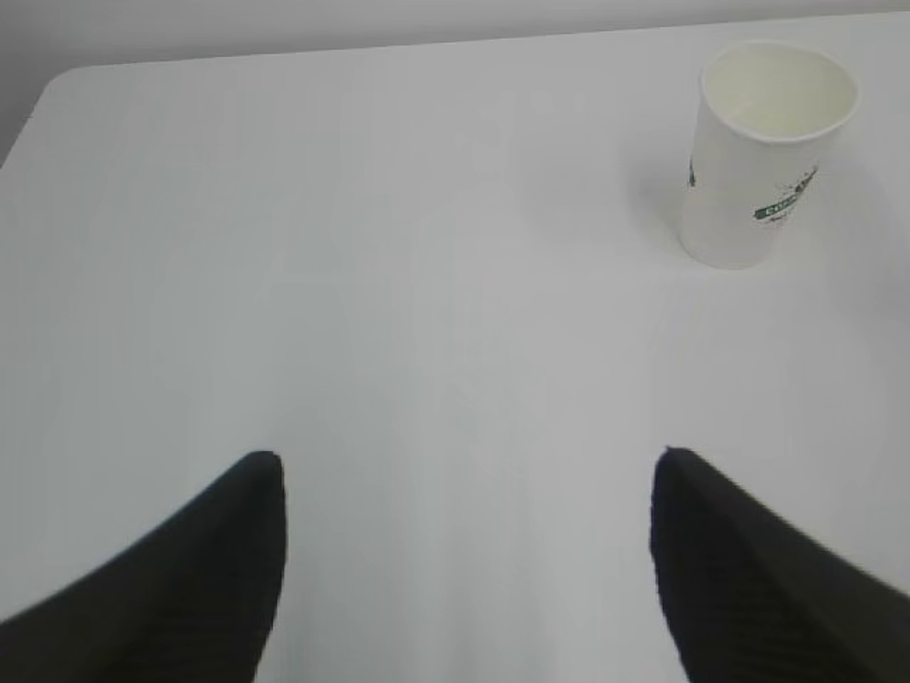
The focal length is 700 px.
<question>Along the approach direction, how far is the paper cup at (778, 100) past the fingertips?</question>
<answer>13.4 inches</answer>
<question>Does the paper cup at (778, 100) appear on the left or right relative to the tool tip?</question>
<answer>right</answer>
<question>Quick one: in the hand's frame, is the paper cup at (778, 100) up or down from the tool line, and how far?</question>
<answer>up: 1.8 inches</answer>
